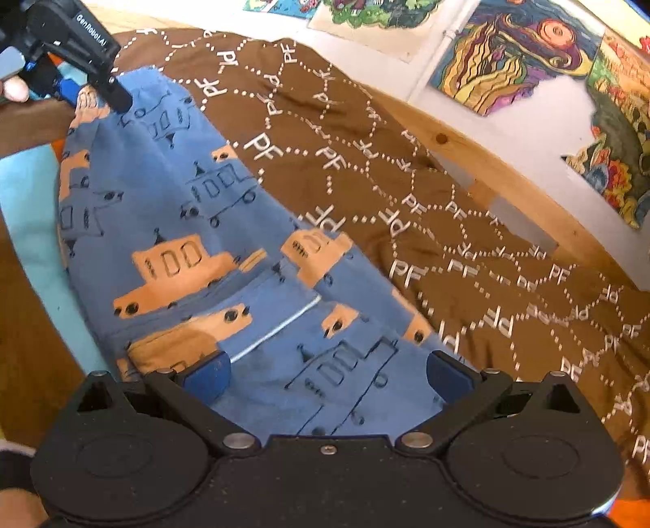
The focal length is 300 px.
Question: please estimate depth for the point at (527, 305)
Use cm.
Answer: 27.4 centimetres.

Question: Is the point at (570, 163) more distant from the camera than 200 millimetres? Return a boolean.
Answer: True

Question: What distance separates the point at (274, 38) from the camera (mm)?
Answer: 549 millimetres.

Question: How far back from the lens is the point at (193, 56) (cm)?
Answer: 25.3 centimetres.

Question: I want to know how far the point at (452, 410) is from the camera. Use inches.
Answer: 2.6 inches.

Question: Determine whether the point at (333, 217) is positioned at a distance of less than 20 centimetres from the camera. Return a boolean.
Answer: False

